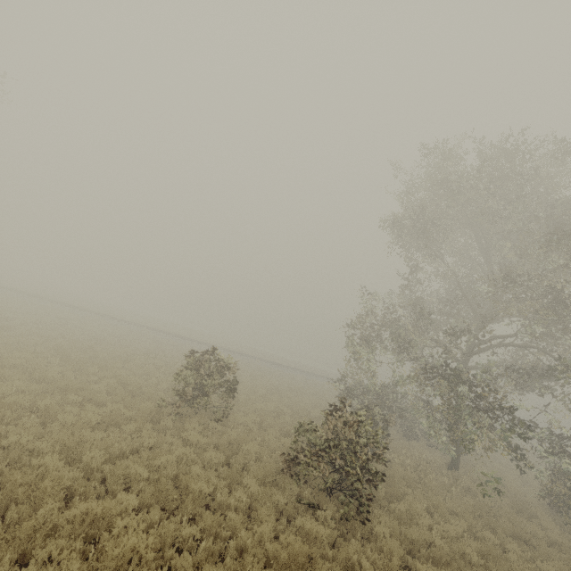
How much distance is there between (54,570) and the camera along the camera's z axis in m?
4.57

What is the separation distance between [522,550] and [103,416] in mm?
14944

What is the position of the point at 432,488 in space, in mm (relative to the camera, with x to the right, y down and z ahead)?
(6165, 8526, 11992)

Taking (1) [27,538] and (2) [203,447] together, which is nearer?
(1) [27,538]

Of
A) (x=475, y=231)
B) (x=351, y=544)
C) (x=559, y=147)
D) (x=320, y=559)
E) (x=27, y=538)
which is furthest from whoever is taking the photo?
(x=475, y=231)

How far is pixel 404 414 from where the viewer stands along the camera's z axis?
802 inches

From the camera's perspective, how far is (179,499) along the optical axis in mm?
7410

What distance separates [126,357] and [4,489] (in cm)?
1477

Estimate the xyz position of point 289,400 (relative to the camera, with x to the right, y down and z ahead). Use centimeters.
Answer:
(30, 865, 2155)

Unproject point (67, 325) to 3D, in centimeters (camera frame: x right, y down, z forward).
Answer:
(-1834, 334, 2400)

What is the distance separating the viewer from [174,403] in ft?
39.5

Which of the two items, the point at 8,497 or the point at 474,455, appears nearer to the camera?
the point at 8,497

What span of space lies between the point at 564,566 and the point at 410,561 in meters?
5.93

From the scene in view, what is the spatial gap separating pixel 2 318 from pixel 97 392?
1299 centimetres

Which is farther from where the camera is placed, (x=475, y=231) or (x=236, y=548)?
(x=475, y=231)

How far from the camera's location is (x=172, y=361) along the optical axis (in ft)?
69.9

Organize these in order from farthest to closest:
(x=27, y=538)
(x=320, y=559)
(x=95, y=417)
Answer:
1. (x=95, y=417)
2. (x=320, y=559)
3. (x=27, y=538)

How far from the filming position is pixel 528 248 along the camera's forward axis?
1380 cm

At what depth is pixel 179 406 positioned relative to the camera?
36.2 ft

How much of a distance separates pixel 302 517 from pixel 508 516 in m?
10.4

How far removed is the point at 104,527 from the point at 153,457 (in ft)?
7.66
